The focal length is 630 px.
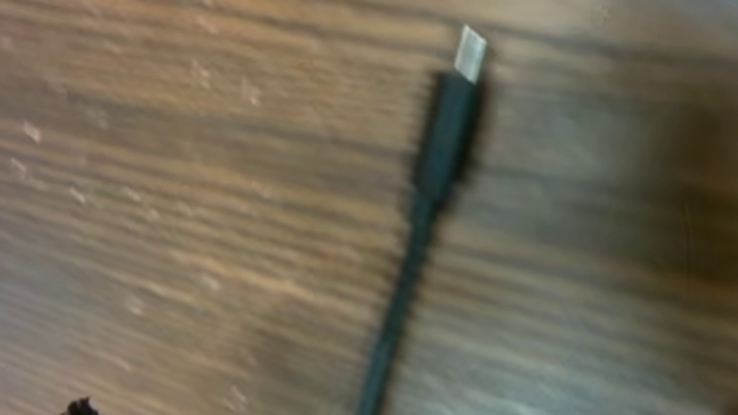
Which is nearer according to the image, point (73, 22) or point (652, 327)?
point (652, 327)

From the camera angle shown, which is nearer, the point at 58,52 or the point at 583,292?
the point at 583,292

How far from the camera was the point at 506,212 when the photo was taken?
0.361ft

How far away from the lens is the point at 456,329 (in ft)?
0.387

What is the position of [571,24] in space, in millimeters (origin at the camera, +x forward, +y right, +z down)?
(100, 33, -30)

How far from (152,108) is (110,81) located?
1.3cm

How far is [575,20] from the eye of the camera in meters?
0.100

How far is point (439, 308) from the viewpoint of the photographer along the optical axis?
11.9cm

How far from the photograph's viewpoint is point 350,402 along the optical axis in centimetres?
13.1

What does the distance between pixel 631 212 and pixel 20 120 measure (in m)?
0.145

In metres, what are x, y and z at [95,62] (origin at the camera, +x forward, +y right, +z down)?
(0.148, -0.061, -0.033)

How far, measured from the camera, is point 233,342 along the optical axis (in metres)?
0.143

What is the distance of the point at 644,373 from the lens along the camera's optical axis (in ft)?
0.339

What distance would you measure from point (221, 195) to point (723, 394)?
104 millimetres

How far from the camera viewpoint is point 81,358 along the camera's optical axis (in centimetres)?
16.6

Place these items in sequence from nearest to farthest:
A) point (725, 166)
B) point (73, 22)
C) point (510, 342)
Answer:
point (725, 166), point (510, 342), point (73, 22)

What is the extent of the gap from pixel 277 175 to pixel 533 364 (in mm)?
63

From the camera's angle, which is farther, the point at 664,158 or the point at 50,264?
the point at 50,264

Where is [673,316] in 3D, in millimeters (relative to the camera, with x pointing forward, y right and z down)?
(100, 51, 18)

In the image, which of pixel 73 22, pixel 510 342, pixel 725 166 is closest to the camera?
pixel 725 166

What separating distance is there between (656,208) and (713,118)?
0.017m

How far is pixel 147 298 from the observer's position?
153 millimetres
